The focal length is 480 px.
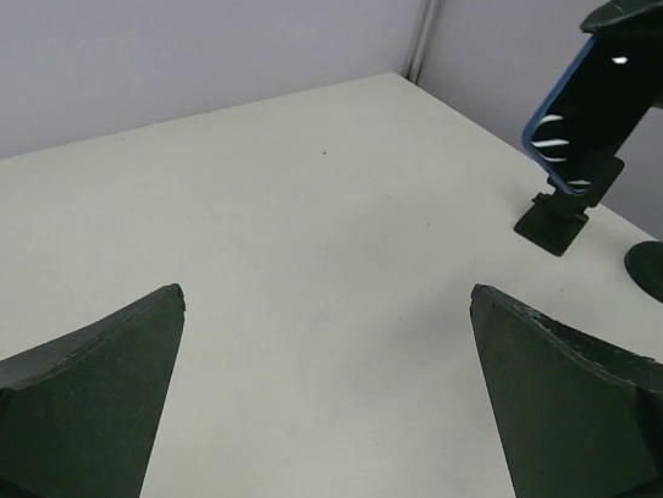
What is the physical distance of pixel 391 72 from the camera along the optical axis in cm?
91.5

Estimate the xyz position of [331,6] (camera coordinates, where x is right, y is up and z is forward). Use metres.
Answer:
(0.000, 0.375, 0.731)

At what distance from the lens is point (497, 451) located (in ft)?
1.36

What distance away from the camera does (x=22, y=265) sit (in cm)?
46.7

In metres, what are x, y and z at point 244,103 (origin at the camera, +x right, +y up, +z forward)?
(-0.135, 0.228, 0.745)

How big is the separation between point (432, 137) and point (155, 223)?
45.4 cm

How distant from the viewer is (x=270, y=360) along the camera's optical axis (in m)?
0.44

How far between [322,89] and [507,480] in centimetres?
64.9

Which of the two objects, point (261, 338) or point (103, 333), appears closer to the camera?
point (103, 333)

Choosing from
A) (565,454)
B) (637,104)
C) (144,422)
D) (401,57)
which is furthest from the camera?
(401,57)

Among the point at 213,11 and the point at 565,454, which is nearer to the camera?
the point at 565,454

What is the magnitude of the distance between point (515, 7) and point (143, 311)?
82.8cm

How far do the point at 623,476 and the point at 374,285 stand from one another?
17.76 inches

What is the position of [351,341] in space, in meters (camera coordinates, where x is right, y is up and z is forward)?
(0.019, -0.090, 0.469)

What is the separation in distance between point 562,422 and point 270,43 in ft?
2.33

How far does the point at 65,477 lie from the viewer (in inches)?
3.35

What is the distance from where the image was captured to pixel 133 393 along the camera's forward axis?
11.3 centimetres

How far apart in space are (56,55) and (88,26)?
0.05 metres

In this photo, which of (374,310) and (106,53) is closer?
(374,310)

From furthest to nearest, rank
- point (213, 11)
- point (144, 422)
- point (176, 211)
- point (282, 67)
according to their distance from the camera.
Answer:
point (282, 67), point (213, 11), point (176, 211), point (144, 422)

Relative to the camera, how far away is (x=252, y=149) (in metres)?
0.66

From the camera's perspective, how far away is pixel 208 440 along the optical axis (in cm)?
38.2

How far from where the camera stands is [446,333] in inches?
19.43
